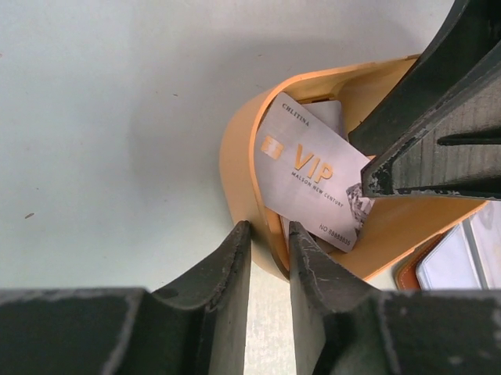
Input: What is the distance between the camera and the surface at <83, 253>?
a. 14.5 cm
b. 9.2 cm
c. 5.8 cm
Output: a. 14.5 cm
Input: So how far away from us is the orange tray located at <241, 156> in this picture?
a. 13.8 cm
b. 7.1 cm
c. 3.7 cm
Output: a. 13.8 cm
Input: In this picture, how far from the camera is the surface at <283, 170>?
a. 26.8 cm
b. 42.4 cm
c. 16.9 cm
d. 67.2 cm
Output: c. 16.9 cm
Input: Work out how far the surface at <364, 211> is from the camera's viewpoint.
a. 31.9 cm
b. 19.4 cm
Output: b. 19.4 cm
Input: What's the spatial distance between the card holder located at <472, 250> and the orange tray located at <241, 156>?
a. 5.5 cm
b. 22.4 cm
c. 11.1 cm
Output: b. 22.4 cm
Input: How far from the surface at <48, 153> is the grey credit card located at <307, 176>?
a. 7.6 cm
b. 3.2 cm
c. 11.7 cm
d. 5.0 cm
Output: c. 11.7 cm
Input: Q: distance between the surface at <83, 253> and the surface at <81, 123>?
a. 24.7 cm
b. 5.4 cm
c. 11.6 cm
d. 2.6 cm
Output: b. 5.4 cm
Input: Is the gap between the camera and the grey credit card located at <307, 176> smaller than 40 cm?
a. Yes
b. No
Output: a. Yes
